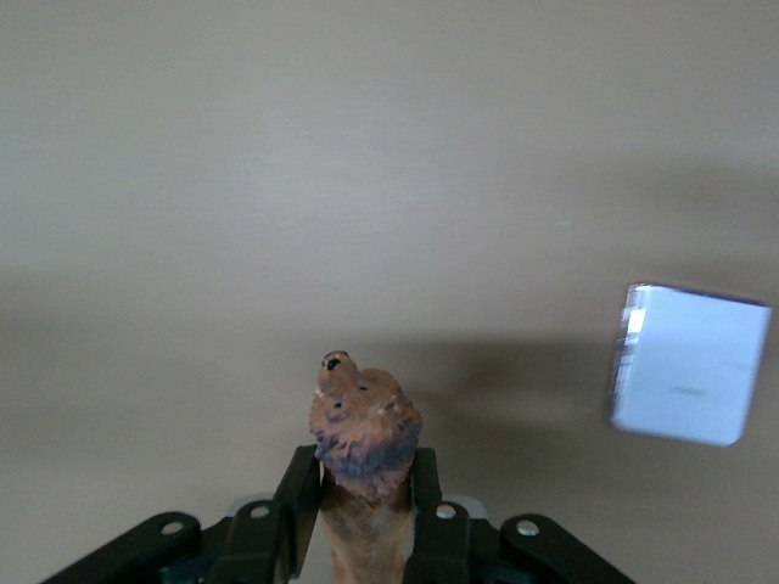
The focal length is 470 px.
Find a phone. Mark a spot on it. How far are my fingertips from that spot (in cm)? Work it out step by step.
Where the fingertips would meet: at (363, 475), depth: about 16.4 cm
Phone: at (690, 346), depth: about 27.1 cm
Forward = object depth - fingertip depth = 27.1 - 16.4 = 10.7 cm
Right of the fingertips: about 18.2 cm
Down from the fingertips: about -3.4 cm
Straight-line distance = sqrt(forward^2 + right^2 + down^2) = sqrt(10.7^2 + 18.2^2 + (-3.4)^2) = 21.4 cm
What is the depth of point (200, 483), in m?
0.30
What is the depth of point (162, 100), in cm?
28.5
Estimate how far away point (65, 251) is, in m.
0.29
